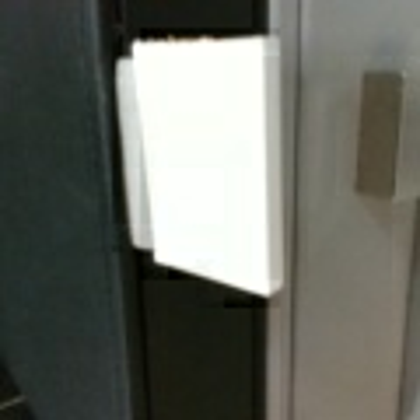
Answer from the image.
Operator: Estimate the physical length of the white block seen at column 204, row 103 from the picture. Use centimetres. Just the number.
Robot: 4.3
Operator: Quick one: depth of the white block seen at column 204, row 103 (centimetres)? Just the number.
Robot: 9.2
